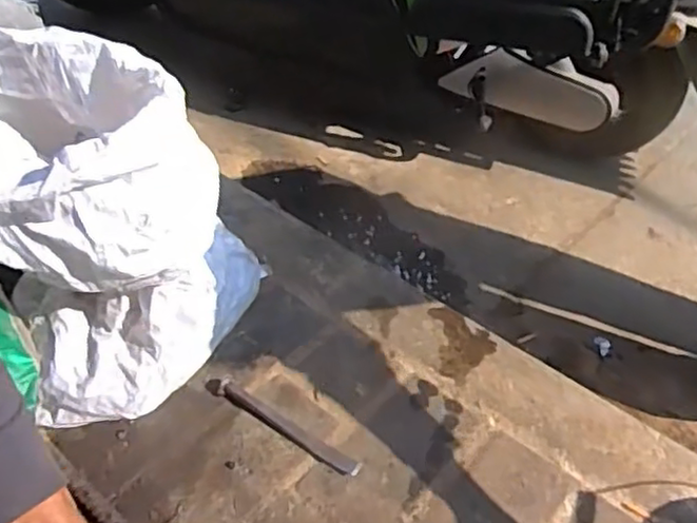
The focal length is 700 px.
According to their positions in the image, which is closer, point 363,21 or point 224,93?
point 363,21

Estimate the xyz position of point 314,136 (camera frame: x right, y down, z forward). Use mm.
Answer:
(-85, -313, 1749)

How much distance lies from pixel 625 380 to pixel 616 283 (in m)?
0.25

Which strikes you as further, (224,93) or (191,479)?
(224,93)

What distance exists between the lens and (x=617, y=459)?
88.1 centimetres

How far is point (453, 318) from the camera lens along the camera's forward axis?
1.04m

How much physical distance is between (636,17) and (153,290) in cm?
109.3

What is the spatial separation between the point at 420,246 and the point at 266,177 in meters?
0.40

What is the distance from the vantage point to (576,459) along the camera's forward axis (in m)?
0.88

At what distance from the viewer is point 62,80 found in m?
0.75

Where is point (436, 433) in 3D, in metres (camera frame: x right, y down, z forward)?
(0.109, 0.216, 0.877)

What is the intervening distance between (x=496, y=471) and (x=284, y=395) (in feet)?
0.91

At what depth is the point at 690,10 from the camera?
1.35m

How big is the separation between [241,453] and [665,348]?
85.0 cm

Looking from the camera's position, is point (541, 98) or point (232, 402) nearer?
point (232, 402)

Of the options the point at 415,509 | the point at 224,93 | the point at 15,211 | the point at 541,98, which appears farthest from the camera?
the point at 224,93

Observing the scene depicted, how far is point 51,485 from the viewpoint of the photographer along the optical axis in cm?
46.7

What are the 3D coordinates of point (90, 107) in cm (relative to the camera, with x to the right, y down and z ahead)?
(-28.0, -16.7, 75.0)

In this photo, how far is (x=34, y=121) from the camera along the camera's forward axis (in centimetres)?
83.0

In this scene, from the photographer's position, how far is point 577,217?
1566mm

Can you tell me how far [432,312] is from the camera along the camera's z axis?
1.04 metres

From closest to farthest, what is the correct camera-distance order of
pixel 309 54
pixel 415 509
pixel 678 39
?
pixel 415 509, pixel 678 39, pixel 309 54

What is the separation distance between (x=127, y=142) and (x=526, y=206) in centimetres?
109.7
